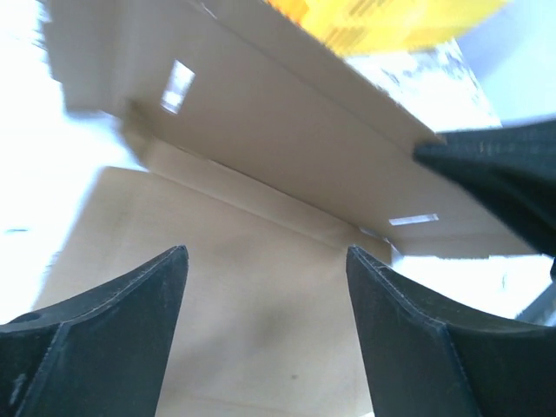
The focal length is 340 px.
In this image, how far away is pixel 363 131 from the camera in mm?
180

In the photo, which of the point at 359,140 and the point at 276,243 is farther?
the point at 276,243

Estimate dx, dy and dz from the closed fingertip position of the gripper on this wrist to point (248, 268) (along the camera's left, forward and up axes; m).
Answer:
(0.018, 0.106, -0.023)

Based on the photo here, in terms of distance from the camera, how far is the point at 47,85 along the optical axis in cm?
22.9

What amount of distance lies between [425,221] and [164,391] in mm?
213

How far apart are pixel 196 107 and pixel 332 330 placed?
194 mm

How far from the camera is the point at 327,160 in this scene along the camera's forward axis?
22.0 centimetres

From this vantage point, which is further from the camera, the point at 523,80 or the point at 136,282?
the point at 523,80

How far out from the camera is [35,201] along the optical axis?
200 mm

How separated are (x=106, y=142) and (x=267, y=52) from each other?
0.145 meters

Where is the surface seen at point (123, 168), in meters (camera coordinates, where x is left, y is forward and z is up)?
(0.109, 0.235, 0.031)

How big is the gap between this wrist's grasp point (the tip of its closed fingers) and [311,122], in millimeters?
81

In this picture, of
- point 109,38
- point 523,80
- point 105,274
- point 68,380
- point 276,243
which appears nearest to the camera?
point 68,380

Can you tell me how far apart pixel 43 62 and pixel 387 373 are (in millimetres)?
281

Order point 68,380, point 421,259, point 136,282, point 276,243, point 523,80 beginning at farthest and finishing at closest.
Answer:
point 523,80 → point 421,259 → point 276,243 → point 136,282 → point 68,380

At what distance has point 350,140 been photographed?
19.1 centimetres

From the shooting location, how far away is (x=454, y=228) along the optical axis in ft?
0.828

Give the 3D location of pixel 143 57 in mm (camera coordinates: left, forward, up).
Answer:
(72, 177, 81)

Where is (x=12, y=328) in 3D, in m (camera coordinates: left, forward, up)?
(0.050, 0.062, -0.021)

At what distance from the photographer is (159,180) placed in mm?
245

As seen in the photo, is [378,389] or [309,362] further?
[309,362]

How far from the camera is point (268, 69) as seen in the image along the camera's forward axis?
0.159m

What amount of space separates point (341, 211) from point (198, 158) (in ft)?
0.419

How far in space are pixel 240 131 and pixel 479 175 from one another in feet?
0.450

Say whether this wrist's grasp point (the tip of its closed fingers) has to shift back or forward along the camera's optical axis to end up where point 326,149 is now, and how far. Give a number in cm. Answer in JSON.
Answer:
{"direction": "forward", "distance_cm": 5.8}

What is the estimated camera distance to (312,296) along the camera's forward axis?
27.4cm

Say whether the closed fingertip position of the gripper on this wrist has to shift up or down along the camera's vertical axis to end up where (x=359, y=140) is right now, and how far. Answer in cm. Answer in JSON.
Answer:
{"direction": "up", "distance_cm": 5.9}
